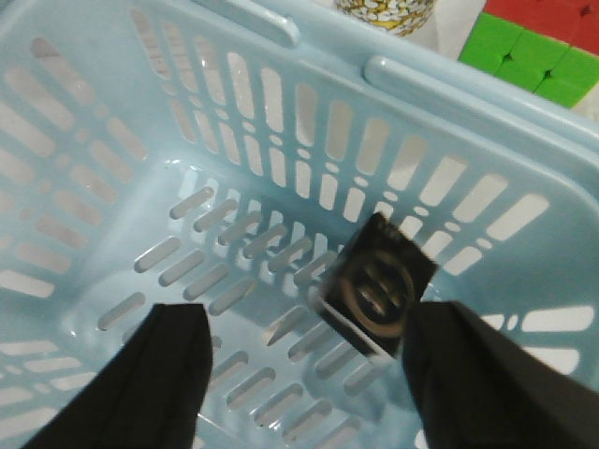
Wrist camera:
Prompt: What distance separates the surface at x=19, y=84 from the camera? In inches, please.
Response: Approximately 8.9 in.

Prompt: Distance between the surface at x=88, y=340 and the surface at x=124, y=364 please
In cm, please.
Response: Best guess: 27.6 cm.

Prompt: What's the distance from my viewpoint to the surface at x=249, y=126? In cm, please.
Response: The surface at x=249, y=126 sits about 28.0 cm away.

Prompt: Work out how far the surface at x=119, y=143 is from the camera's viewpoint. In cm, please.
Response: Approximately 31.3 cm.

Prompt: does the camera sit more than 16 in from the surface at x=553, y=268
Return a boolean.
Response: false

